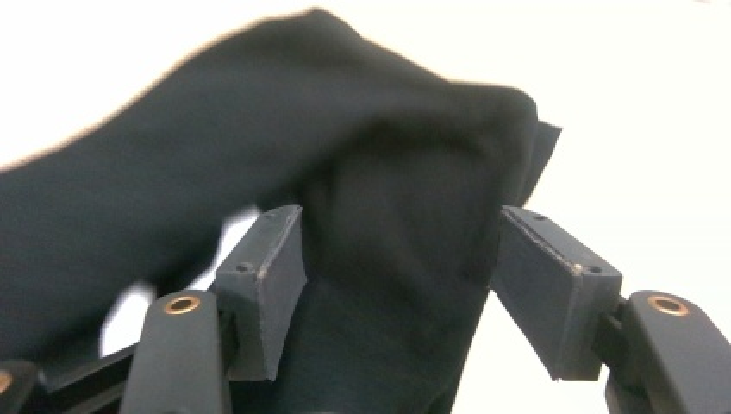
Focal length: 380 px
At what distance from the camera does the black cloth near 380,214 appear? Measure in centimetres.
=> around 15.8 cm
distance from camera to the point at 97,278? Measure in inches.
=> around 5.1 in
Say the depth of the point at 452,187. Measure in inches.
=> around 6.5 in
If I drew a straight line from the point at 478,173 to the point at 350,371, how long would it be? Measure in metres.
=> around 0.098 m
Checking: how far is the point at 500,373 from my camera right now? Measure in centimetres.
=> around 13.2 cm
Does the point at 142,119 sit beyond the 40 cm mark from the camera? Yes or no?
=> no
